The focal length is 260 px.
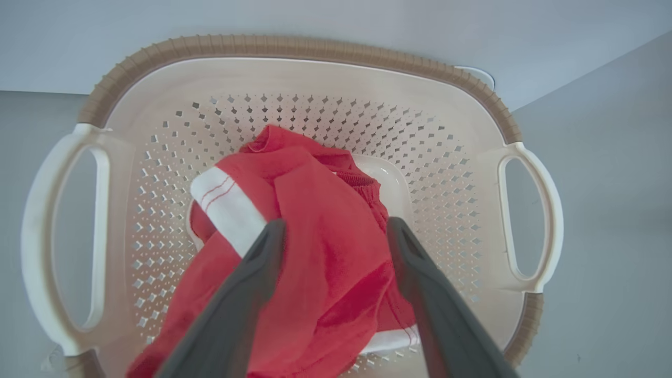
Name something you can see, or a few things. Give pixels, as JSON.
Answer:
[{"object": "clothes", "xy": [326, 235]}, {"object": "basket", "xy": [294, 46]}]

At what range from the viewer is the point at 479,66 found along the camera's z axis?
0.254 meters

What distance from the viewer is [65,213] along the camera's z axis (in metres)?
0.242

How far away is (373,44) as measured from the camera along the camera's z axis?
0.212 metres

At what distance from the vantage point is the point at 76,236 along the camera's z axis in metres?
0.243
